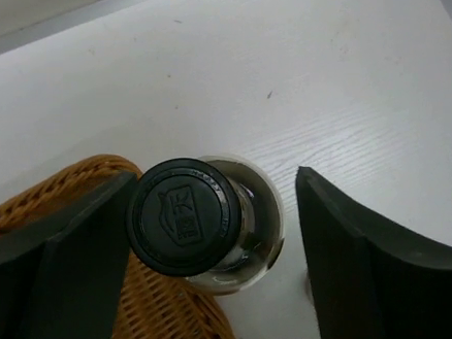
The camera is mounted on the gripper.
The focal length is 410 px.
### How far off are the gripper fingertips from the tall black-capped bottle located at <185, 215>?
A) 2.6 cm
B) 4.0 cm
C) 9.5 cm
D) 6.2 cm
B) 4.0 cm

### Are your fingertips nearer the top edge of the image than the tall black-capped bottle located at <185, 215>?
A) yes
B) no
A) yes

